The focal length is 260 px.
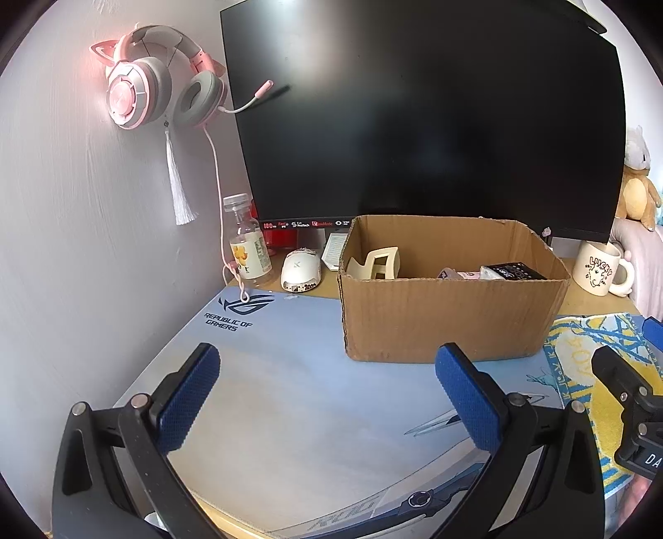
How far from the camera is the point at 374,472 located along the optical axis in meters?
0.150

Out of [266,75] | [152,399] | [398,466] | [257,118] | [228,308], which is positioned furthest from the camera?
[228,308]

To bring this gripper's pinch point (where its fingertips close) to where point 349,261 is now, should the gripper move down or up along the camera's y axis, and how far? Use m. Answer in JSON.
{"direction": "up", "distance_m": 0.047}

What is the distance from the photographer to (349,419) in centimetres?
19.7

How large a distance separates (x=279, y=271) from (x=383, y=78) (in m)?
0.347

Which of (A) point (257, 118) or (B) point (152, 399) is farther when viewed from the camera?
(A) point (257, 118)

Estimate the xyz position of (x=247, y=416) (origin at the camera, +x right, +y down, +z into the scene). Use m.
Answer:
(-0.076, 0.136, 0.205)

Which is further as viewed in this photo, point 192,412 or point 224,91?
point 224,91

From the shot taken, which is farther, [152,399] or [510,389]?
[510,389]

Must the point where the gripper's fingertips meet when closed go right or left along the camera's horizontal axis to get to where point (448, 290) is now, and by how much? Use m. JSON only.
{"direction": "right", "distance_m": 0.093}

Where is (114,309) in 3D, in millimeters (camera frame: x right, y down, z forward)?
(-284, 50, 249)

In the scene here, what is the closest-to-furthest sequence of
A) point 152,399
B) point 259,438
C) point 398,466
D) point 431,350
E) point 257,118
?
1. point 152,399
2. point 398,466
3. point 259,438
4. point 431,350
5. point 257,118

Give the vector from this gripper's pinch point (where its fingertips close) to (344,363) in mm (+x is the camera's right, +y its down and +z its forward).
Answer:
(18, 61, 124)

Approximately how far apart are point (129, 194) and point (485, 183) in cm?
47.0

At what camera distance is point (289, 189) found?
0.339m

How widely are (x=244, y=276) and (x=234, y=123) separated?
311mm

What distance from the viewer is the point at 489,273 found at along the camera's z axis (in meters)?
0.207

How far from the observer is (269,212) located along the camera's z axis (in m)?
0.367

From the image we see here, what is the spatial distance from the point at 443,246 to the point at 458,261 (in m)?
0.034

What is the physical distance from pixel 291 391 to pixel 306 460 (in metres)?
0.077

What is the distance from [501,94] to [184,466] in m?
0.512

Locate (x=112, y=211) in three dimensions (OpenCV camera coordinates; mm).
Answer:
(-279, -79, 236)

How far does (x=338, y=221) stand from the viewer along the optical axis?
35.0cm

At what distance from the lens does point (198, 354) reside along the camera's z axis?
0.291 feet

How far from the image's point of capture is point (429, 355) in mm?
227

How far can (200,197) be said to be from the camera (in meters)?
0.390

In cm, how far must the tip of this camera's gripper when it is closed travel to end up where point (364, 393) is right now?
12.4
